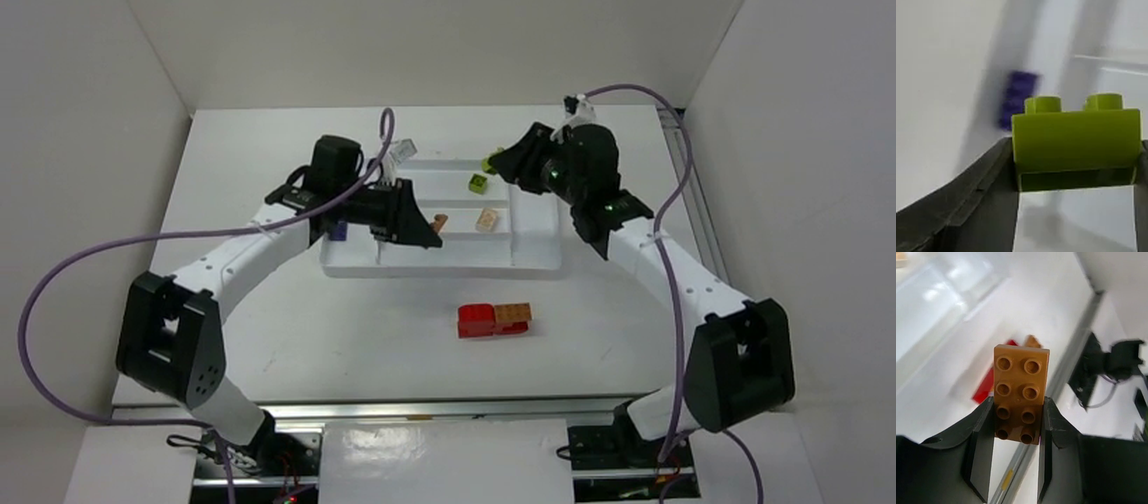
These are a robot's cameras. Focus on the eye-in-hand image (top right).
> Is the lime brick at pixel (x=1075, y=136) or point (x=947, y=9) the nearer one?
lime brick at pixel (x=1075, y=136)
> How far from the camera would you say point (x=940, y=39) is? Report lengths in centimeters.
67.4
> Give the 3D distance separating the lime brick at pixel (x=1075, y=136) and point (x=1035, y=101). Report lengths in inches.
0.6
